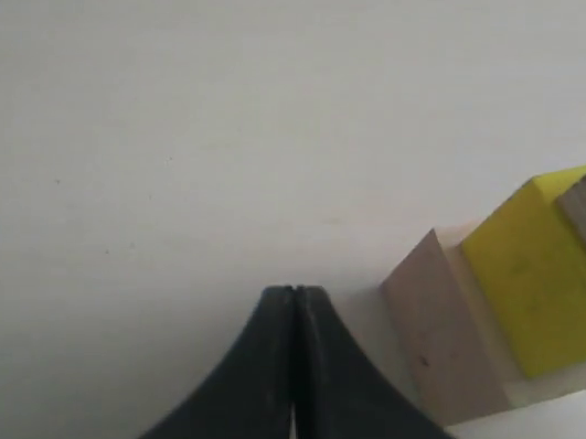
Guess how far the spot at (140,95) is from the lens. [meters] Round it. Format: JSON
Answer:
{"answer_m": 0.34}
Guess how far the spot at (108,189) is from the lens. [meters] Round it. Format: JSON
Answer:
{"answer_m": 0.31}
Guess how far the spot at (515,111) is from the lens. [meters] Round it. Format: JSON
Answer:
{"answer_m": 0.39}
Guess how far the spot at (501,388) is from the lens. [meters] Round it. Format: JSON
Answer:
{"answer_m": 0.22}
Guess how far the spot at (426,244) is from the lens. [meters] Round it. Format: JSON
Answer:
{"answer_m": 0.25}
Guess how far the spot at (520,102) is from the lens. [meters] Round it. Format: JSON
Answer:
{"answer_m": 0.40}
